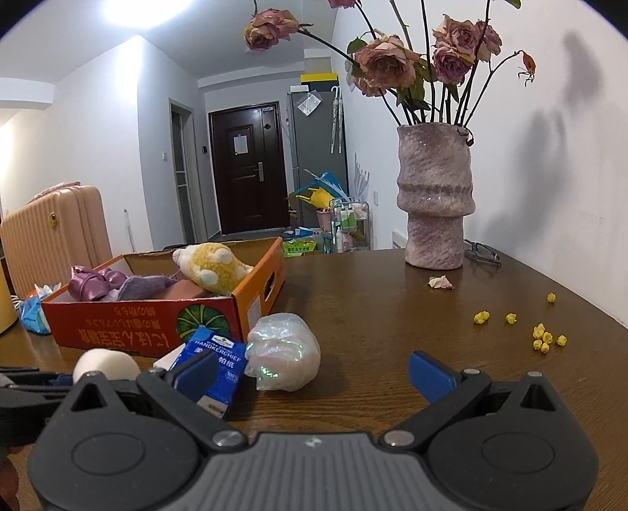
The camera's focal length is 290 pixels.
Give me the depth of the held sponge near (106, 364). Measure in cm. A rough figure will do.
around 17 cm

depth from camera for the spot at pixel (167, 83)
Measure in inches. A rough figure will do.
around 102 in

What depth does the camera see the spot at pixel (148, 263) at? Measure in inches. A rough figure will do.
around 19 in

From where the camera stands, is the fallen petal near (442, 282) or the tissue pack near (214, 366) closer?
the tissue pack

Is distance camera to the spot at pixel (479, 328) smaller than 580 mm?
yes

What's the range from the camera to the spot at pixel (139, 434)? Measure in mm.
around 50 mm

